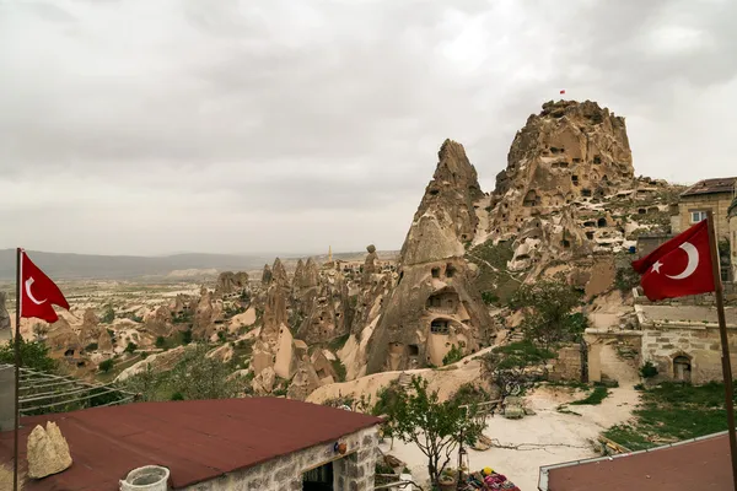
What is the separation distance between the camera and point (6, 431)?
7.34 meters

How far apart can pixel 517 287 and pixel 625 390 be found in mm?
24954

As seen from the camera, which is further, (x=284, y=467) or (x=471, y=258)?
(x=471, y=258)

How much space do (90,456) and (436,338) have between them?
2282 centimetres

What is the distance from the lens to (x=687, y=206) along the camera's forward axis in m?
32.8

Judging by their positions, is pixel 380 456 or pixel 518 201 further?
pixel 518 201

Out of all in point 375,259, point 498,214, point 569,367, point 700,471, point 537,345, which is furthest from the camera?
point 498,214

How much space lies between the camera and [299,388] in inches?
1096

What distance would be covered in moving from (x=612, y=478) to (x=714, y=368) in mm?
13923

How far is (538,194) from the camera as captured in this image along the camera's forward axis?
206ft

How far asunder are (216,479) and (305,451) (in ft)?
4.84

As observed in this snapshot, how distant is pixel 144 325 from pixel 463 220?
4778 cm

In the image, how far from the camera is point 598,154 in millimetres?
64625

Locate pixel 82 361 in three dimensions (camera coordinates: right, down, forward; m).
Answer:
(-26.37, 10.72, 41.66)

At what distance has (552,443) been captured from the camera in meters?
14.2

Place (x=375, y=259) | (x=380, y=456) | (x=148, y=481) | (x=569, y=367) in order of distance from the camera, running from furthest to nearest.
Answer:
(x=375, y=259) > (x=569, y=367) > (x=380, y=456) > (x=148, y=481)

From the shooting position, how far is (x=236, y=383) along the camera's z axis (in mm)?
26031

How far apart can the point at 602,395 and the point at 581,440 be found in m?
4.28

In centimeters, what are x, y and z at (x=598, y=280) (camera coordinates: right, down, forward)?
(1771, 269, 3469)

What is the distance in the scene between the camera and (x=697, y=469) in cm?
645

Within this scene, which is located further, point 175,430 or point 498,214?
point 498,214

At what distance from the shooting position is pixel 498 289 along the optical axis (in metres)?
45.2

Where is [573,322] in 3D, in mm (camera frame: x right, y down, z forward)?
(13191, 4952, 29094)
